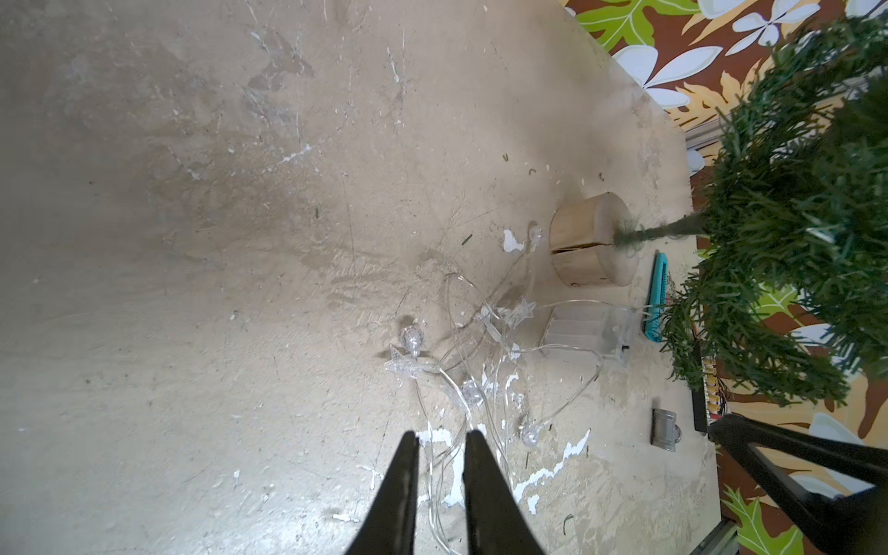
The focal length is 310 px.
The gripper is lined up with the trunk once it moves 22.2 centimetres right and 0.0 centimetres up.
